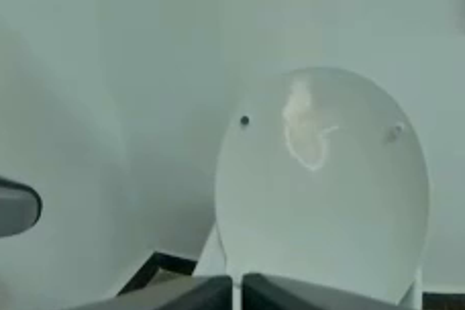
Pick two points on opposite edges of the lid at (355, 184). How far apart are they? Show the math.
Physical span ≈ 34.7 cm
Opposite edges: (220, 161), (429, 197)
Span in pixels = √((429 − 220)² + (197 − 161)²) = 212 px
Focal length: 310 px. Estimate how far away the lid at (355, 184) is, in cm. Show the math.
Depth = focal length × physical span ÷ span in pixels = 310 × 34.7 ÷ 212 = 50.7 cm
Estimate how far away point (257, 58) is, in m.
0.768
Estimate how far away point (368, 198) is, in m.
0.445
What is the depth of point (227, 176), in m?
0.555
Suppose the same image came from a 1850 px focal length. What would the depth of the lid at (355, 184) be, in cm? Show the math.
Depth = focal length × physical span ÷ span in pixels = 1850 × 34.7 ÷ 212 = 302.8 cm
